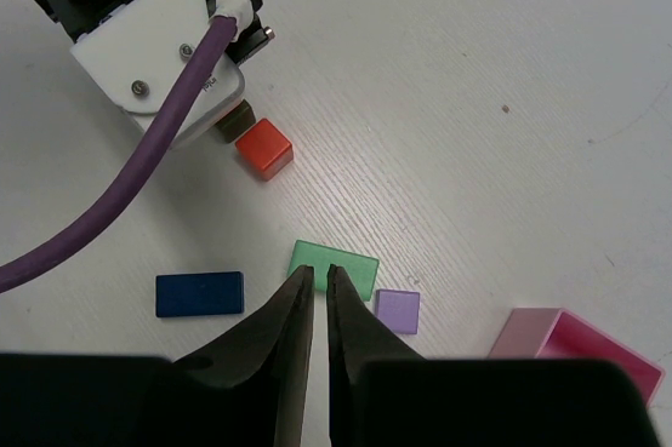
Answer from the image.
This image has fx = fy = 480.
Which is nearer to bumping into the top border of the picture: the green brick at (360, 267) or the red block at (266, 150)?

The red block

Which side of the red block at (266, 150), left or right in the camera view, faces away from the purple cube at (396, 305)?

Left

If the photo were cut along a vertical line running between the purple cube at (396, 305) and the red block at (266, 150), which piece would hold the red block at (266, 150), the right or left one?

Left

